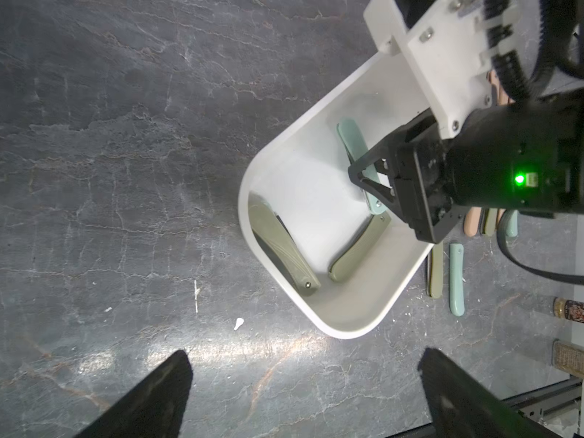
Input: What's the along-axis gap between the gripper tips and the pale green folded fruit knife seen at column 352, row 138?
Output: About 18.8 centimeters, forward only.
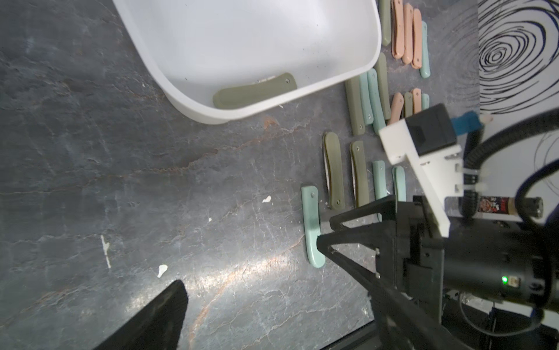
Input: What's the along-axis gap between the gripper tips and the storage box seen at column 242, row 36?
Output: About 18.9 centimeters, forward only.
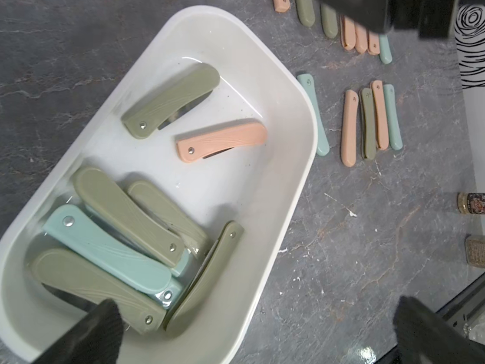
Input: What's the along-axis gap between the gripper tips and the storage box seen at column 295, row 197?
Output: About 14.6 centimeters, forward only.
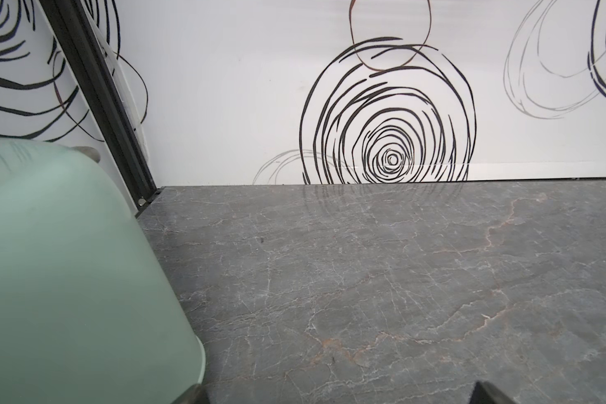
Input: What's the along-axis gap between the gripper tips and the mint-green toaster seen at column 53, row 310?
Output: About 2.3 centimeters, forward only.
